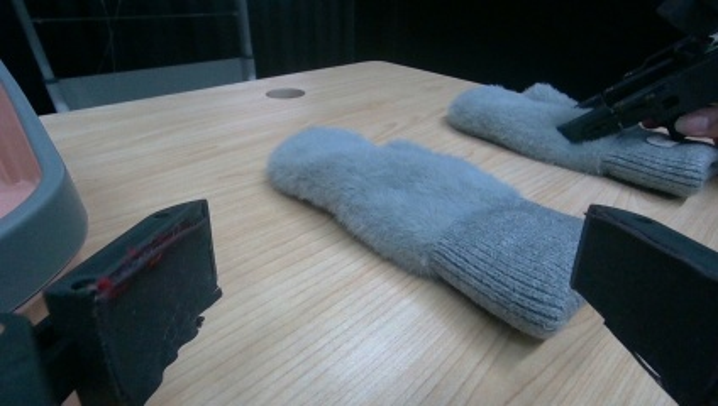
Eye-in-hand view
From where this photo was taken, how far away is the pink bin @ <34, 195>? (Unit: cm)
about 7.9 centimeters

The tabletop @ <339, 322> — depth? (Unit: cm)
about 16.2 centimeters

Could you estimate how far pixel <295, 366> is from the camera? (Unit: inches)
about 5.6 inches

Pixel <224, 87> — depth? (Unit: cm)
about 49.3 centimeters

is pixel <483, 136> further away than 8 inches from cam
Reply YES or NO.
YES

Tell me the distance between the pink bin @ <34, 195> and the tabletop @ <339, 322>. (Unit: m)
about 0.117 meters

